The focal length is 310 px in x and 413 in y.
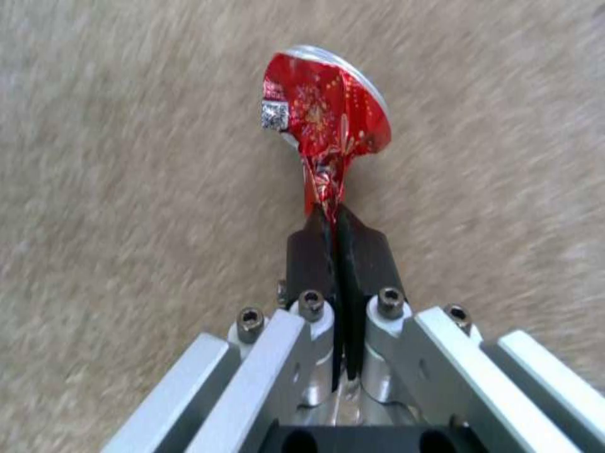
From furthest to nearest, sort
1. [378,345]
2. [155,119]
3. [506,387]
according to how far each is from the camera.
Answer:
[155,119] > [378,345] > [506,387]

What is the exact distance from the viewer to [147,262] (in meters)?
0.145

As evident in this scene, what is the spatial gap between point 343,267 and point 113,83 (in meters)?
0.134

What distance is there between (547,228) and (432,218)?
2.43 inches

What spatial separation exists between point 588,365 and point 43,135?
0.282 m

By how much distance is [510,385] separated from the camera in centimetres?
6.1

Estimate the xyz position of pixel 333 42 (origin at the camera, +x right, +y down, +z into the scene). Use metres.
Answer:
(0.016, -0.074, 0.163)

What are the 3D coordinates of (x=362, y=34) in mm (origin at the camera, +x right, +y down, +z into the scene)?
(31, -79, 164)

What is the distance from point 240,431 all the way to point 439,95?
0.526ft

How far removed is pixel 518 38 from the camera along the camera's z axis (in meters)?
0.167

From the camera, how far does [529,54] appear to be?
0.546 feet

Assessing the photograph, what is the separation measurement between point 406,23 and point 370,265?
117mm

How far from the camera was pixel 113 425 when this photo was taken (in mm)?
138

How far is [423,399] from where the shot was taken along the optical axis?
7.7 centimetres

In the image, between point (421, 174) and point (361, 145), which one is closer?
point (361, 145)

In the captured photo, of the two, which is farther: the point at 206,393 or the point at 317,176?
the point at 317,176

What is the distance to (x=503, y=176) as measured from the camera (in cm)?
16.1

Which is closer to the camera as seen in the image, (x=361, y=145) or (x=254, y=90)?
(x=361, y=145)

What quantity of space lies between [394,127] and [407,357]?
0.348 ft

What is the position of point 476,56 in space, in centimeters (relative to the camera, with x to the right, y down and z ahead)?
(9.4, -7.0, 16.6)

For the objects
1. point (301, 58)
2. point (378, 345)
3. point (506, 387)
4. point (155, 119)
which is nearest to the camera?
point (506, 387)

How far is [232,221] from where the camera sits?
15.0cm

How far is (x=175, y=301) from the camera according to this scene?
145 mm
